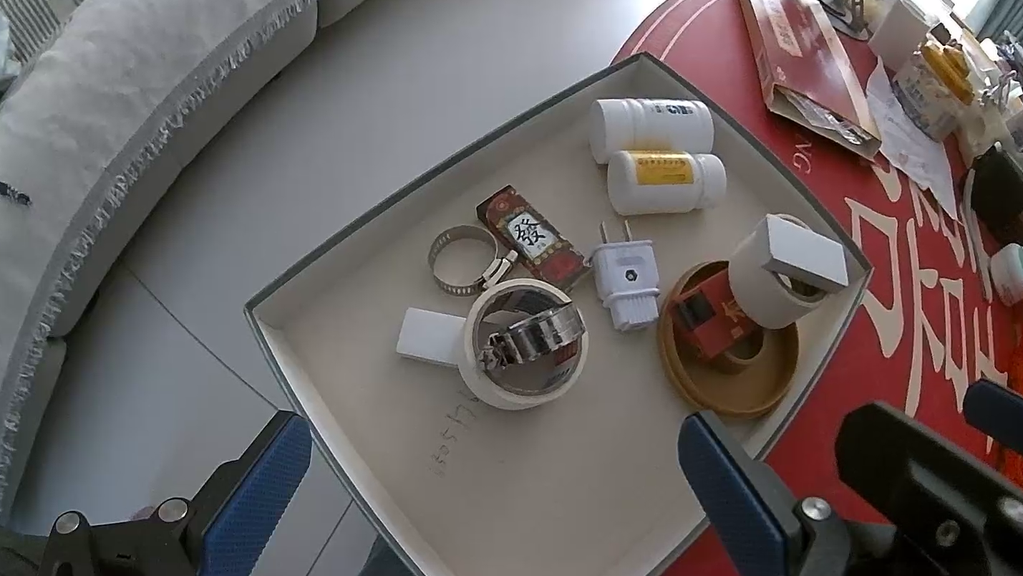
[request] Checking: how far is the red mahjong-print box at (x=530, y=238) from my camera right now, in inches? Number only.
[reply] 8.5
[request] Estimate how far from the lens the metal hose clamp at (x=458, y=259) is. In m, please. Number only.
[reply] 0.224
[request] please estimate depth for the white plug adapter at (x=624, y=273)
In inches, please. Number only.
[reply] 7.9
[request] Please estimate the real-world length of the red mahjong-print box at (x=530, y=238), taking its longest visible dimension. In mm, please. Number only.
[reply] 63
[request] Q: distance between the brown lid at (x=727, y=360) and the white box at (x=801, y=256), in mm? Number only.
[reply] 61
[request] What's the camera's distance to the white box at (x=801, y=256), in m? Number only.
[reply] 0.153
